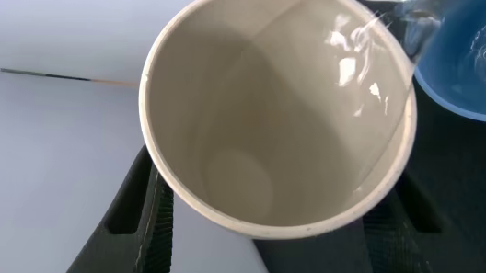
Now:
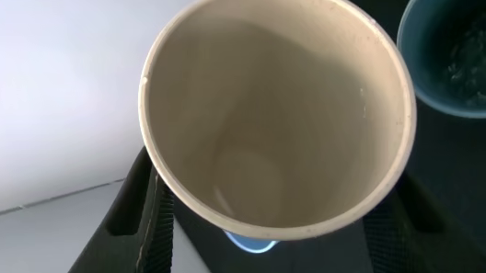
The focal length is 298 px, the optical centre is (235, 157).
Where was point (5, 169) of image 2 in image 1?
out of view
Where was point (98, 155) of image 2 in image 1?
[127, 23]
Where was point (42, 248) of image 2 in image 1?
[16, 130]
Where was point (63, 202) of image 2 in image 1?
[59, 84]
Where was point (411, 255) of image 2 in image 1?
on the gripper
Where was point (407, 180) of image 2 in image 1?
on the gripper
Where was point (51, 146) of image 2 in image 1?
out of view
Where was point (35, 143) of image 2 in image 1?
out of view
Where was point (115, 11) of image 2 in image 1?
out of view
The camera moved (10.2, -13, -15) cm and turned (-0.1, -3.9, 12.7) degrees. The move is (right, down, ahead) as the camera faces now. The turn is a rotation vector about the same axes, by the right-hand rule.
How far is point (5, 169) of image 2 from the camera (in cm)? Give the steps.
Match in image 1: out of view, so can't triangulate
Depth ≈ 43.5 cm
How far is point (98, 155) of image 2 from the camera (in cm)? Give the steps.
Match in image 1: (127, 23)
Lens distortion: small
Corrected for the turn = (127, 23) rotated by (0.1, 3.9, -12.7) degrees = (123, 50)
Disparity in y = 50 - 155 = -105 px
Pixels from centre = 50 - 157 = -107 px
Depth = (focal length × move down - pixels from centre × move ahead) / disparity = (298 × (-13) - (-107) × (-15)) / (-105) = (-3874 - 1605) / (-105) = -5479 / (-105) = 52.2 cm
